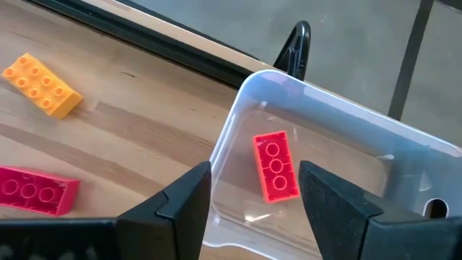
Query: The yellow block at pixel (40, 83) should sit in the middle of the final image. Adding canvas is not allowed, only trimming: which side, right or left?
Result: Right
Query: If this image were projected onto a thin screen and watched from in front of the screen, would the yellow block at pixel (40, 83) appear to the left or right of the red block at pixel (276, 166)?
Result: Left
